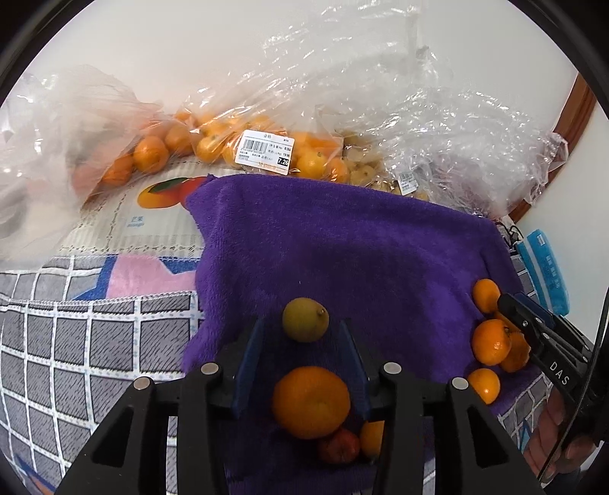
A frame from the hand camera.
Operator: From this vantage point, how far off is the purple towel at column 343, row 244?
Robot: Around 7.4 inches.
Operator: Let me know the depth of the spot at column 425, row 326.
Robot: Around 6.6 inches.
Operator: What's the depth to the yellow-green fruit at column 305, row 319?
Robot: Around 4.9 inches.
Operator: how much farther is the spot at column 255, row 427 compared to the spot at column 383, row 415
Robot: Around 1.5 inches.
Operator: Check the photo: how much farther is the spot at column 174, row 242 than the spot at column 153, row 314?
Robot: Around 1.3 inches.
